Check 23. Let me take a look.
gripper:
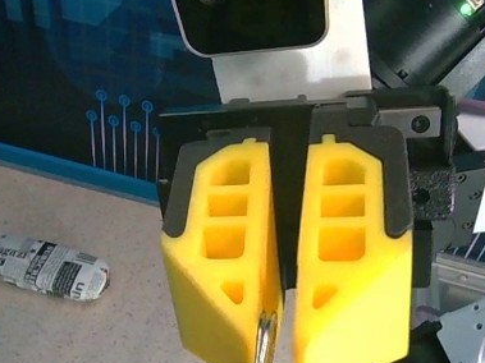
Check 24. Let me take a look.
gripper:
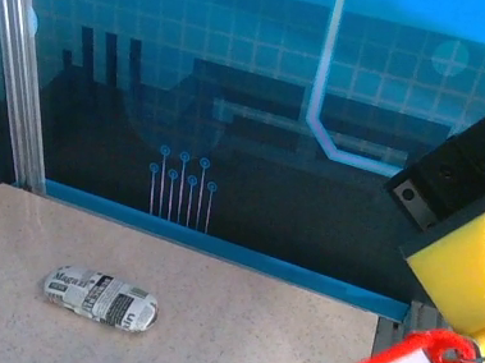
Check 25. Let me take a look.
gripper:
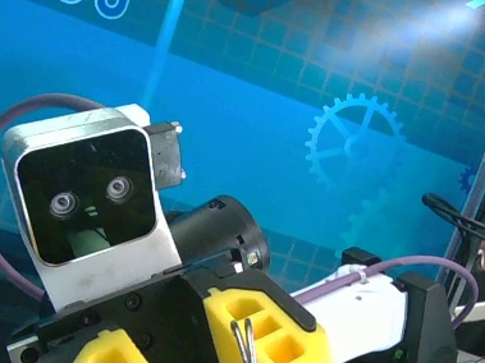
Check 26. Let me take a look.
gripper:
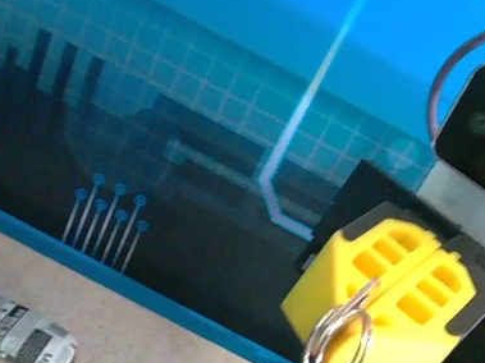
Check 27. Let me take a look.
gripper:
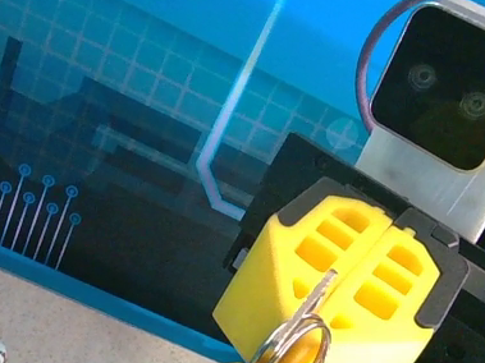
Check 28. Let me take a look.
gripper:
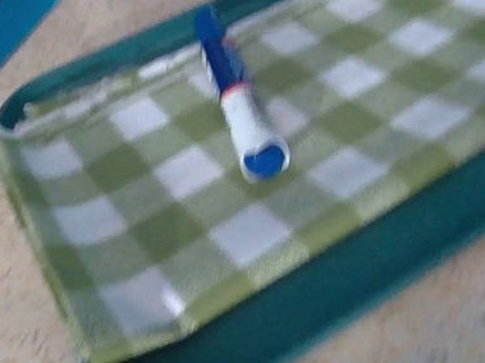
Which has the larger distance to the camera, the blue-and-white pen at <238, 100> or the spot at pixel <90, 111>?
Given the blue-and-white pen at <238, 100> and the spot at pixel <90, 111>, the farther one from the lens is the spot at pixel <90, 111>.
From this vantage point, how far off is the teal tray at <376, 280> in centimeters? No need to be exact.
The distance between the lens and the teal tray at <376, 280> is 18 centimeters.
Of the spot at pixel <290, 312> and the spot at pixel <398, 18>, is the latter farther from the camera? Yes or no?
yes
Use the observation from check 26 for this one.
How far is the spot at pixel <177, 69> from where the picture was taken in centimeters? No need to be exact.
The range from the camera to the spot at pixel <177, 69> is 71 centimeters.
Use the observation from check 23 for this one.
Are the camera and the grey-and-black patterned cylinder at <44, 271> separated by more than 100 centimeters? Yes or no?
no
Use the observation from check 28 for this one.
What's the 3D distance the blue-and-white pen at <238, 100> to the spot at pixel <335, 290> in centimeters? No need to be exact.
Going straight from the blue-and-white pen at <238, 100> to the spot at pixel <335, 290> covers 10 centimeters.
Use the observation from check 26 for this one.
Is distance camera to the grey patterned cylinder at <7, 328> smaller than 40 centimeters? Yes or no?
no
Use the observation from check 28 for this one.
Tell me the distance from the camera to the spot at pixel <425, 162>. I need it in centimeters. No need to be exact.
Seen from the camera, the spot at pixel <425, 162> lies at a depth of 20 centimeters.
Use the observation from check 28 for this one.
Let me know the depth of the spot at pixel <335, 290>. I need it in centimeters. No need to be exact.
Along the camera's viewing axis, the spot at pixel <335, 290> is 18 centimeters out.
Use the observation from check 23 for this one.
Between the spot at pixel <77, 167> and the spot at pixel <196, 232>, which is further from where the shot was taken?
Depth comparison of the spot at pixel <196, 232> and the spot at pixel <77, 167>: the farther is the spot at pixel <77, 167>.
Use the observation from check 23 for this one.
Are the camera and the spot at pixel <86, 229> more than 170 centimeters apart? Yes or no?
no
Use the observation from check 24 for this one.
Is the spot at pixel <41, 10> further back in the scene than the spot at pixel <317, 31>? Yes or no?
yes
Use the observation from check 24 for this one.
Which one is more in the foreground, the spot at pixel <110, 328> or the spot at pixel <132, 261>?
In the depth comparison of the spot at pixel <110, 328> and the spot at pixel <132, 261>, the closer one is the spot at pixel <110, 328>.
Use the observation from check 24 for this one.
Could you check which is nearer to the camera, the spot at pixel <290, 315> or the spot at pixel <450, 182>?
The nearer to the camera, of the spot at pixel <290, 315> and the spot at pixel <450, 182>, is the spot at pixel <450, 182>.
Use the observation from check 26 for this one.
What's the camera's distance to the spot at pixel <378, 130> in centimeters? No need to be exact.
The camera sees the spot at pixel <378, 130> at a depth of 69 centimeters.
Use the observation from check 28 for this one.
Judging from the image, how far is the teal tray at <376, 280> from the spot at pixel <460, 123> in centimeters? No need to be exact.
distance from the teal tray at <376, 280> to the spot at pixel <460, 123> is roughly 8 centimeters
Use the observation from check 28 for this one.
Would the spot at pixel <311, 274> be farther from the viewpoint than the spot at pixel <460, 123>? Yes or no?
no
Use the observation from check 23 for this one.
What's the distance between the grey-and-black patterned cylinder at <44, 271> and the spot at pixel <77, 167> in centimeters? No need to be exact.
The segment joining the grey-and-black patterned cylinder at <44, 271> and the spot at pixel <77, 167> has a length of 28 centimeters.
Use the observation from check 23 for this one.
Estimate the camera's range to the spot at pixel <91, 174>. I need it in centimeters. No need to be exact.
The spot at pixel <91, 174> sits 83 centimeters from the camera.
